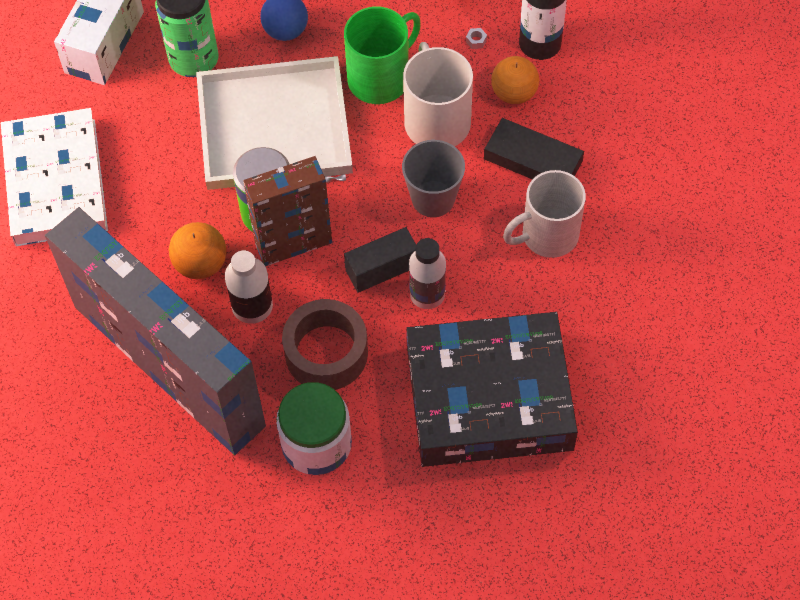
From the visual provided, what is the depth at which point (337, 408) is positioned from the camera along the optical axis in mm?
1974

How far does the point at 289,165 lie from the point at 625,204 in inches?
18.38

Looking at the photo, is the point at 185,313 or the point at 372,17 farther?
the point at 372,17

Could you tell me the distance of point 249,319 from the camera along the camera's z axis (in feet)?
6.976

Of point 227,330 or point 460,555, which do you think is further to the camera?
point 227,330

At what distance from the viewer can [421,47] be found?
7.285 feet

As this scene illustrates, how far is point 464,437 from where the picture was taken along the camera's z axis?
1.995m

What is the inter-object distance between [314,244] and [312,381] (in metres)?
0.202

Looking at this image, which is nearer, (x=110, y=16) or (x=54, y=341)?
(x=54, y=341)

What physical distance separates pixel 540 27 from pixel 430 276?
0.418m

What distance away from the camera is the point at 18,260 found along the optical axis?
2.184 metres

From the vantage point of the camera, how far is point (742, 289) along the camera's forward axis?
2149 millimetres

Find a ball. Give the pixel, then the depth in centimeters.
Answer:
(284, 18), 228.5 centimeters

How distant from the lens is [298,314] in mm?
2088

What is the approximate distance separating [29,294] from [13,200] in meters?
0.131

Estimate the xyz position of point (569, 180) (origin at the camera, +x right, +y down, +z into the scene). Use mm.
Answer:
(218, -154, 2127)

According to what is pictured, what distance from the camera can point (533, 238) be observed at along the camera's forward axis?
2.150 metres

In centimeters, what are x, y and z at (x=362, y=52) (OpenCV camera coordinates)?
(-5.2, -34.5, 230.9)

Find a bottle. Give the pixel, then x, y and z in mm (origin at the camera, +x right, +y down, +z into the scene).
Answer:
[427,274], at (34, -32, 2063)
